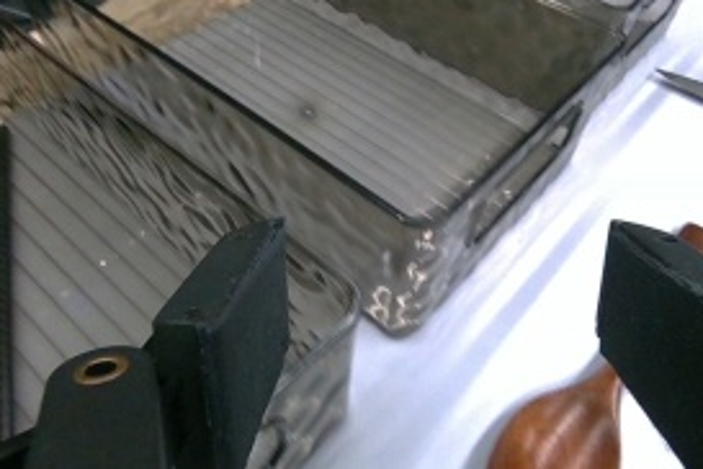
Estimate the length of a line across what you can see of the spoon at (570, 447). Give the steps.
Actual size ≈ 4.5 cm
Opposite edges: (495, 447), (619, 447)
Size in pixels = 619 − 495 = 124 px
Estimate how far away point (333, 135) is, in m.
0.300
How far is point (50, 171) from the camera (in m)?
0.268
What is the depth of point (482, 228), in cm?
22.8
